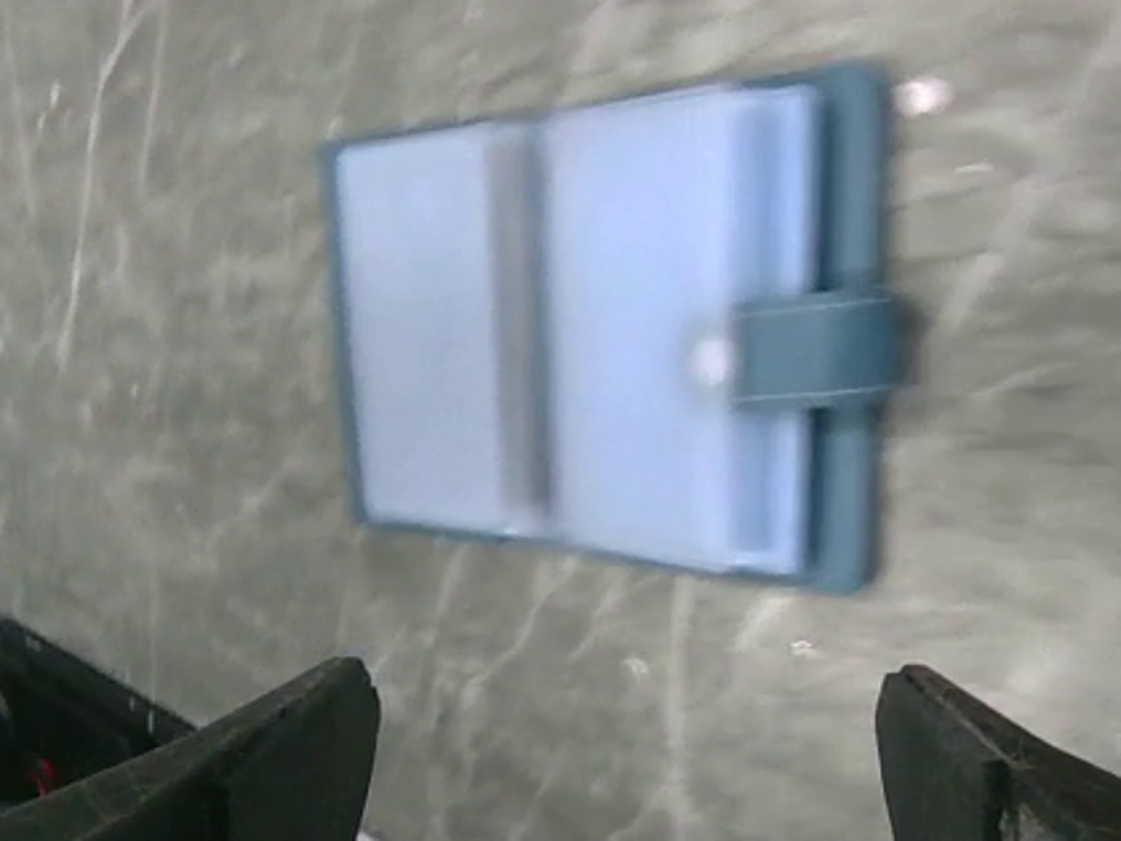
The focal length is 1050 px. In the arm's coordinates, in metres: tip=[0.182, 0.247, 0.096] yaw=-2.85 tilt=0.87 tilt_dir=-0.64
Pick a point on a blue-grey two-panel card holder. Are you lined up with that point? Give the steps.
Blue-grey two-panel card holder: pixel (620, 319)
Where the gripper would land if lowered vertically: (891, 567)
Gap right in the image ≈ -0.057 m
Gap up in the image ≈ 0.050 m
Image right, in the arm's axes = (cos(yaw), sin(yaw)) = (cos(-2.85), sin(-2.85)) = (-0.958, -0.287)
Image up, in the arm's axes = (-sin(yaw), cos(yaw)) = (0.287, -0.958)
Move = gap right * image right + gap up * image up = -0.057 * (-0.958, -0.287) + 0.050 * (0.287, -0.958) = (0.069, -0.032) m
Target = tip + move = (0.182, 0.247) + (0.069, -0.032) = (0.251, 0.215) m
Distance to move = sqrt(0.069^2 + (-0.032)^2) = 0.076 m
Lined up (within 0.02 m)? 0.076 >= 0.02, so no
